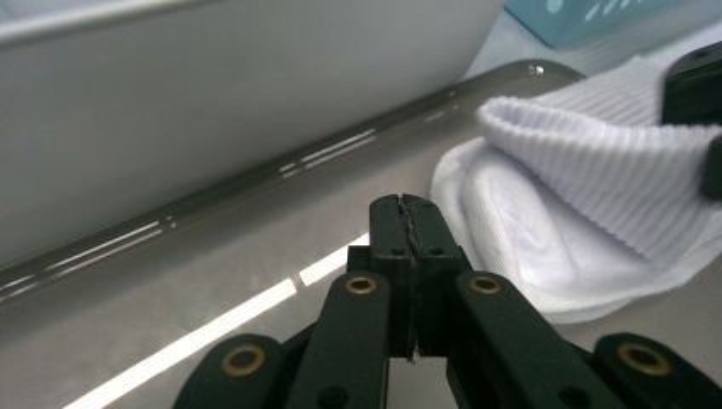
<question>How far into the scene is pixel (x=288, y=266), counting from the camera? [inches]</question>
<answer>5 in</answer>
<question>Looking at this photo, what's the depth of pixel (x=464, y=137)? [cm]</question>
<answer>17 cm</answer>
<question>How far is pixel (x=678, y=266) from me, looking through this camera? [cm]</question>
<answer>11 cm</answer>
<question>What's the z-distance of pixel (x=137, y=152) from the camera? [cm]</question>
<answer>10 cm</answer>
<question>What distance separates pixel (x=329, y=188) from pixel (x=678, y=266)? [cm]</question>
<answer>12 cm</answer>
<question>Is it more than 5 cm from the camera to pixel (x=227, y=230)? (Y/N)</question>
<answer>Y</answer>
